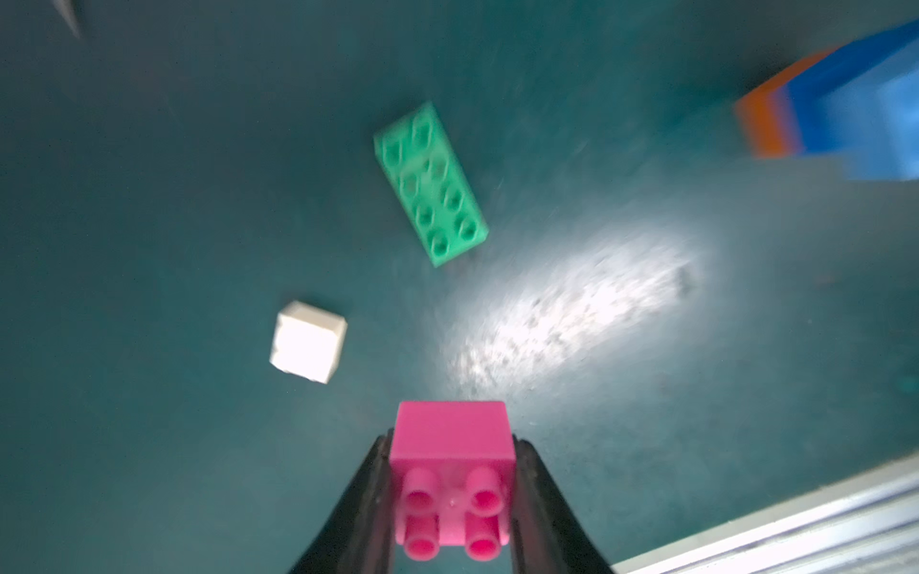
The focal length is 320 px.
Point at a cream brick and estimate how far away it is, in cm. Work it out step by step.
Pixel: (308, 342)
Edge pixels: (273, 332), (340, 350)
Size in pixels = √((340 - 273)² + (350 - 332)²) = 69 px
Actual size ≈ 3.9 cm
Depth = focal length × actual size / size in pixels = 320 × 3.9 / 69 = 18.1 cm
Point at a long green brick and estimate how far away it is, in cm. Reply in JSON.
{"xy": [430, 184], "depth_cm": 16.2}
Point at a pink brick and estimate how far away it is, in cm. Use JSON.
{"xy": [449, 448], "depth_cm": 8.0}
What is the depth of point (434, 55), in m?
0.160
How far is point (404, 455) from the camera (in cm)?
7.9
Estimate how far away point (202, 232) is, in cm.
19.0
